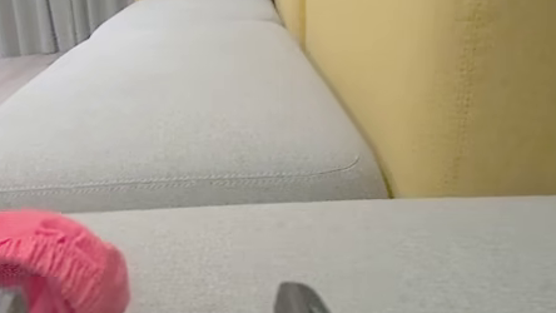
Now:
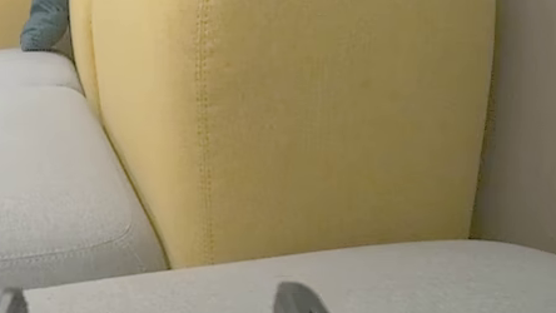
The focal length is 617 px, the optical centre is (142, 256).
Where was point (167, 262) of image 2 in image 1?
[390, 193]
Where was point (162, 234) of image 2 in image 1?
[387, 167]
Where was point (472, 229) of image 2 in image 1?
out of view
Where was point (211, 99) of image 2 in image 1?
[483, 19]
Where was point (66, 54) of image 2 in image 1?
out of view
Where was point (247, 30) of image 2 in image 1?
out of view
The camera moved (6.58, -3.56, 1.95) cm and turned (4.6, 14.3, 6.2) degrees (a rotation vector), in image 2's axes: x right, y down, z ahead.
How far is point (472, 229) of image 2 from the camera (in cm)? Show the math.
Same point in image 1: out of view, so can't triangulate
Estimated depth: about 67.0 cm
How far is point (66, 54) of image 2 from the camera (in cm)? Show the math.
Same point in image 1: out of view, so can't triangulate
Estimated depth: about 242.3 cm
